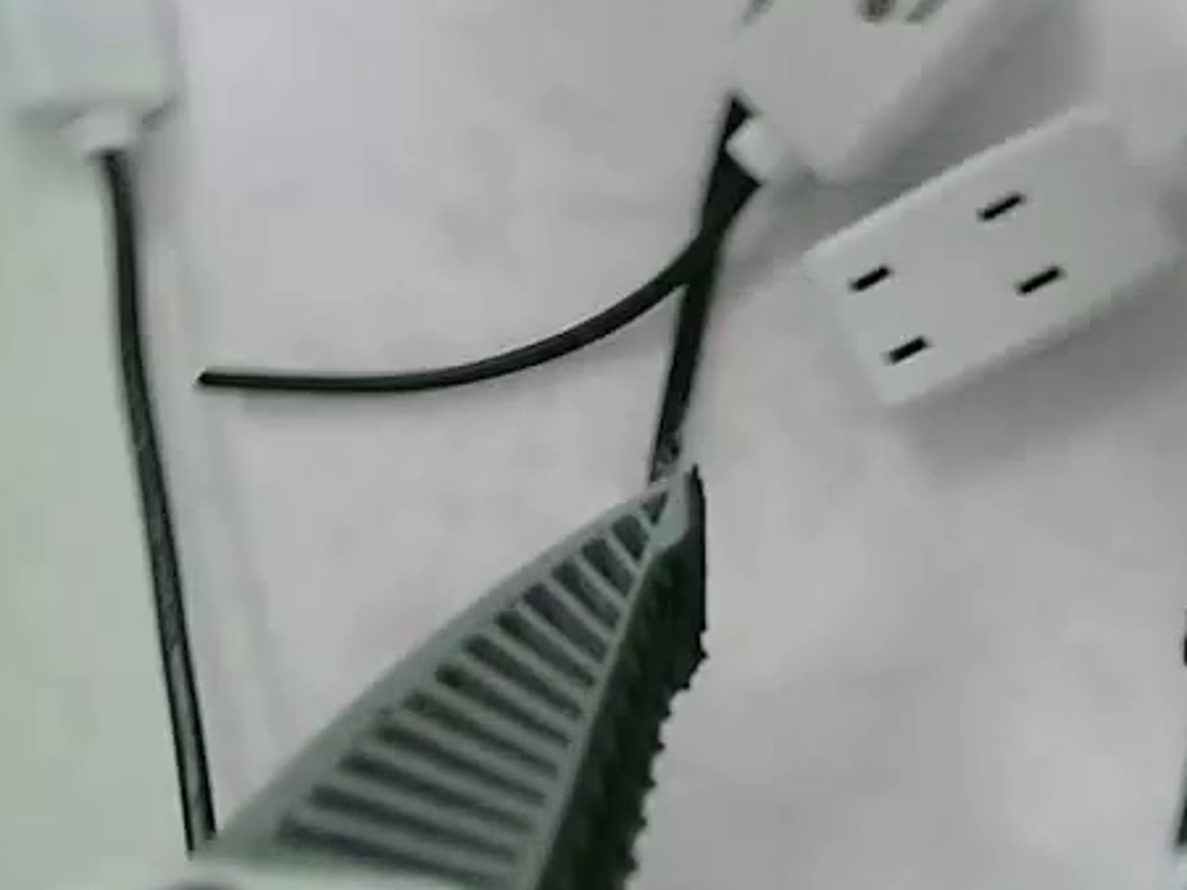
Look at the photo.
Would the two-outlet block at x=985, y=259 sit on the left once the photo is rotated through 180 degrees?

Yes

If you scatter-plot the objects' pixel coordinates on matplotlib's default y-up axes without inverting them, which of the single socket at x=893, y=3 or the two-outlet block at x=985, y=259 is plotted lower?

The single socket

